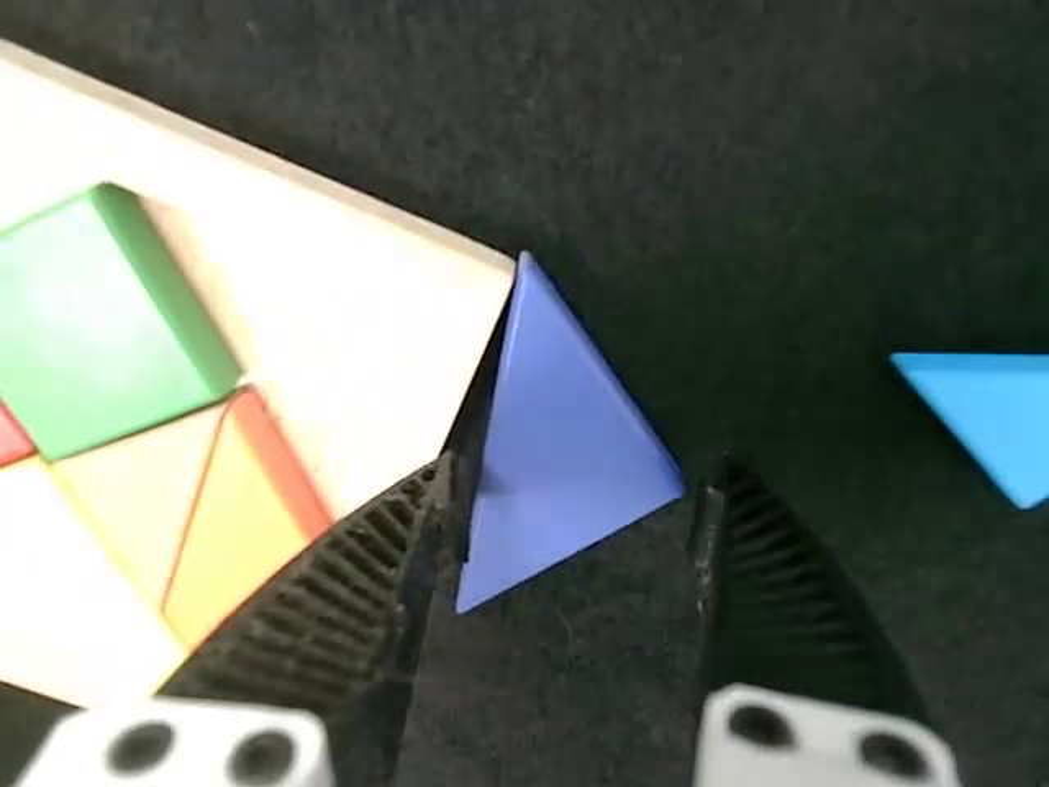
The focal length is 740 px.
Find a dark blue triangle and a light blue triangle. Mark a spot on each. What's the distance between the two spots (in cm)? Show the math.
Dark blue triangle: at (558, 435), depth ≈ 12.8 cm
Light blue triangle: at (984, 420), depth ≈ 11.9 cm
Difference across the image ≈ 6.7 cm
Depth difference = 12.8 − 11.9 = 0.9 cm
Total distance = √(difference across the image² + depth difference²) = √(6.7² + 0.9²) = 6.8 cm
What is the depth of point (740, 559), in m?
0.101
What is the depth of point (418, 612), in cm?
10.3
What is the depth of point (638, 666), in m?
0.156
